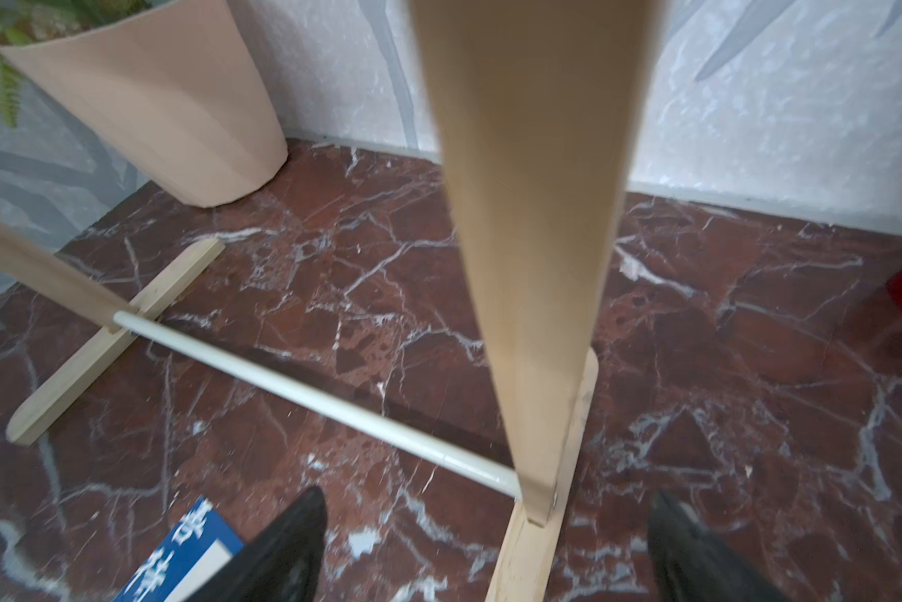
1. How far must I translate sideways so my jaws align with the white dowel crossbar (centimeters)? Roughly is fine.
Left by 5 cm
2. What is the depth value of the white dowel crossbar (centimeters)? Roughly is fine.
24 cm
